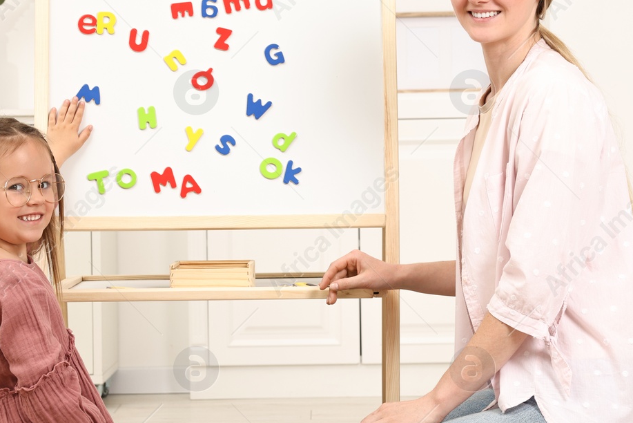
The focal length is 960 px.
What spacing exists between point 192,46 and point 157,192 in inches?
11.1

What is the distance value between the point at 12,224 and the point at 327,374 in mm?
1556

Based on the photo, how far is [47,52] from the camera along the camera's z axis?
5.96 ft

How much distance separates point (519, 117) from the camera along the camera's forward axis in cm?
137

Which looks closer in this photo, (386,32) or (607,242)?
(607,242)

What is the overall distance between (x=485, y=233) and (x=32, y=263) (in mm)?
709

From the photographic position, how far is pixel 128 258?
2.98 meters

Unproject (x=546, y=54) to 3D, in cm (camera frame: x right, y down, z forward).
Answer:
(34, -23, 144)

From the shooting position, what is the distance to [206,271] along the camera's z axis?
1758 mm

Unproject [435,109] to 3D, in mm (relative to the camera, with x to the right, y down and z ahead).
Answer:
(351, -299, 2831)

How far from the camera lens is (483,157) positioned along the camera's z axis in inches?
56.1

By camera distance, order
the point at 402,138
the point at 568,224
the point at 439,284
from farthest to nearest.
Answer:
the point at 402,138
the point at 439,284
the point at 568,224

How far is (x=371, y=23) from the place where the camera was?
5.98 feet

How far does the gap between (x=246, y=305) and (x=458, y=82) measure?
0.95 meters

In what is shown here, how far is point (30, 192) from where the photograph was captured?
1486 mm

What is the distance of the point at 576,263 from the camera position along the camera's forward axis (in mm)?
1337

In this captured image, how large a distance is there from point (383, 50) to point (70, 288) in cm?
73

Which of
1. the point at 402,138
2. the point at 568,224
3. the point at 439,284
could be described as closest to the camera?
the point at 568,224

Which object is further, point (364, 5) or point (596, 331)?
point (364, 5)

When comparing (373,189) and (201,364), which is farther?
(201,364)

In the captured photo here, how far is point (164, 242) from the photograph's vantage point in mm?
2975

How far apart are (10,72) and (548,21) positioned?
1.62 metres

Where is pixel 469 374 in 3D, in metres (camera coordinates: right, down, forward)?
(0.22, 0.23, 1.35)
